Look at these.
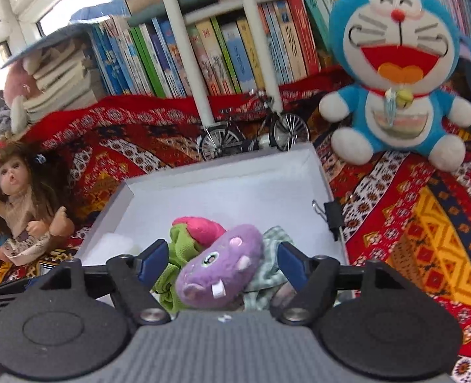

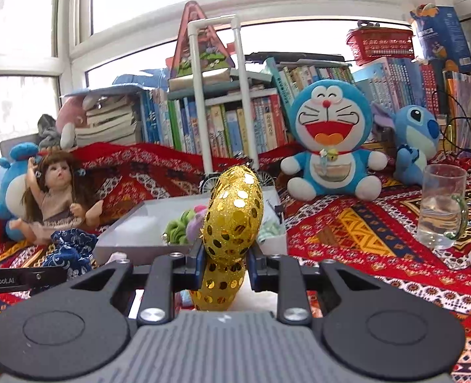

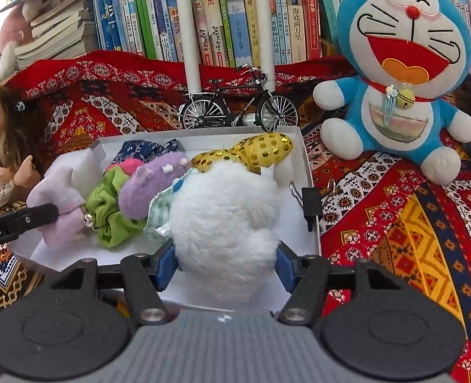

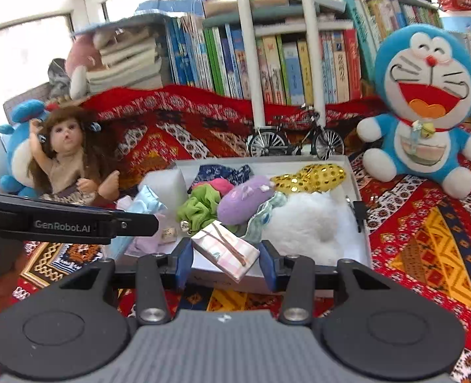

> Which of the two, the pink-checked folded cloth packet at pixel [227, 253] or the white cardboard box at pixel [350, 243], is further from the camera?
white cardboard box
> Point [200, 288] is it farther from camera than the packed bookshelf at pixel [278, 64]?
No.
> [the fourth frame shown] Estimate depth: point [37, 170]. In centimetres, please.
36.1
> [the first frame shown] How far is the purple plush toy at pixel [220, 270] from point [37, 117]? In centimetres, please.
45.9
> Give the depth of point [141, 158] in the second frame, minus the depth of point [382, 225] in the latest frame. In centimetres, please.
30.0
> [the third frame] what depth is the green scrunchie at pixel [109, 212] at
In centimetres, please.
20.5
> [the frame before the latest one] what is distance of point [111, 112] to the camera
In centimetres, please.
35.8
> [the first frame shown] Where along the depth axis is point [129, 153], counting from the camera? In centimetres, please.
40.3
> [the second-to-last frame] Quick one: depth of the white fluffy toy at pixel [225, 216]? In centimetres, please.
12.2
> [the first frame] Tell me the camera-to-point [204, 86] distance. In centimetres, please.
37.8
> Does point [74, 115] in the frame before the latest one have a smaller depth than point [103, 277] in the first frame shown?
No.
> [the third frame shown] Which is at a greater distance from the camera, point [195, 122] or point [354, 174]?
point [195, 122]
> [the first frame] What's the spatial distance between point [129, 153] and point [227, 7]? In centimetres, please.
29.5
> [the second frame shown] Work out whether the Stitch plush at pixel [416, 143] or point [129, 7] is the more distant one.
point [129, 7]
